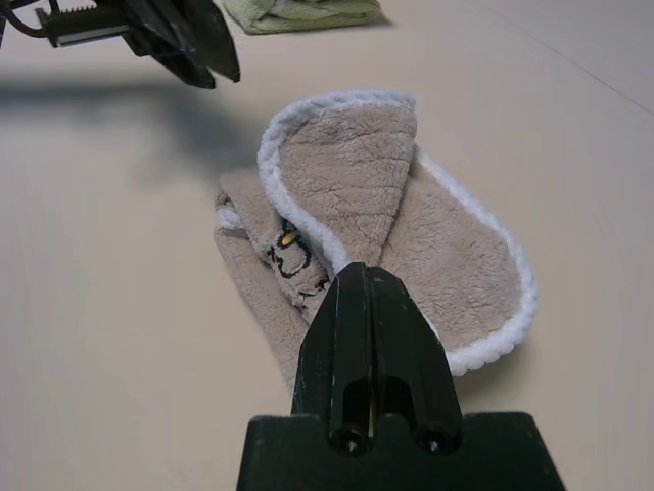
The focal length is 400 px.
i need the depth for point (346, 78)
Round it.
0.35 m
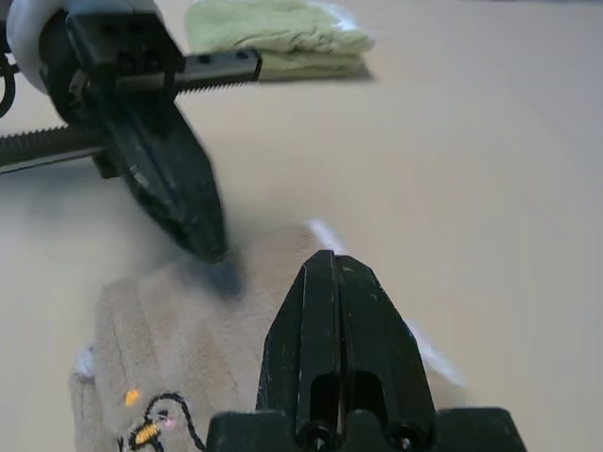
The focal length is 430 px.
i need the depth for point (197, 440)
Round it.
0.17 m
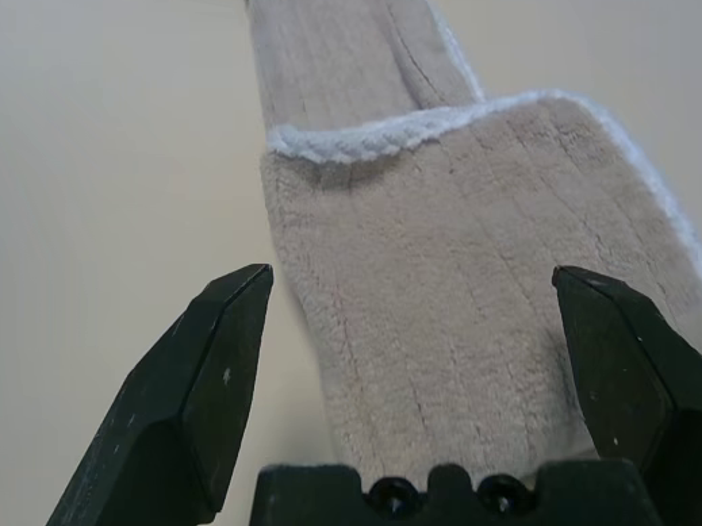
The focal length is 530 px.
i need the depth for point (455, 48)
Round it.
0.28 m
